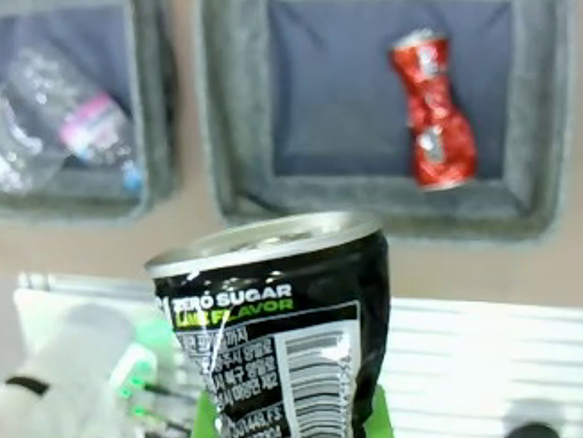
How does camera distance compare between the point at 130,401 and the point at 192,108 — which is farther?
the point at 130,401

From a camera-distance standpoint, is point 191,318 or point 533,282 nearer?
point 191,318

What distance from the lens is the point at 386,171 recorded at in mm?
578

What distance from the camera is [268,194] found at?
0.60 metres

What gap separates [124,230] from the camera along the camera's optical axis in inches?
25.83

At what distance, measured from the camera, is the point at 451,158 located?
0.52 meters

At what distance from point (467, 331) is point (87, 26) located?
1.801 ft

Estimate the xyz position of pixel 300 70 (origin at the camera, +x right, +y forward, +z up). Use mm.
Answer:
(8, 561, 129)

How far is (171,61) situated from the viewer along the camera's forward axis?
0.58 metres

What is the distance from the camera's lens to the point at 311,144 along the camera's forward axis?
0.58 meters

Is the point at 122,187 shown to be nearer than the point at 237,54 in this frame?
No

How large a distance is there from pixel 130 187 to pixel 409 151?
26.4 cm

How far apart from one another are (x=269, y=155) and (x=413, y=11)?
0.593ft

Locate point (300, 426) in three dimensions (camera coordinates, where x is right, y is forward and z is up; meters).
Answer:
(0.002, 0.120, -0.039)

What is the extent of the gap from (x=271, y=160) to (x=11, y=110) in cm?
25.4

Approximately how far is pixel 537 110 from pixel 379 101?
5.32 inches

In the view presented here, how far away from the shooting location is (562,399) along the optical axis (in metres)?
0.78

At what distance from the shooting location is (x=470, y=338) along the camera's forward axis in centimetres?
77.4

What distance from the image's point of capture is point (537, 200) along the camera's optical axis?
529 millimetres

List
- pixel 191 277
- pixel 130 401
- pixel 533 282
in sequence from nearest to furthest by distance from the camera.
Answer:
pixel 191 277 → pixel 533 282 → pixel 130 401

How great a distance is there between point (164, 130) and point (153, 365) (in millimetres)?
409

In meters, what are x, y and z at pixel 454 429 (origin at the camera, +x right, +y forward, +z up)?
(0.218, 0.820, -0.276)

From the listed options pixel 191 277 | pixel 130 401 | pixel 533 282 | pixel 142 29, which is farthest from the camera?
pixel 130 401
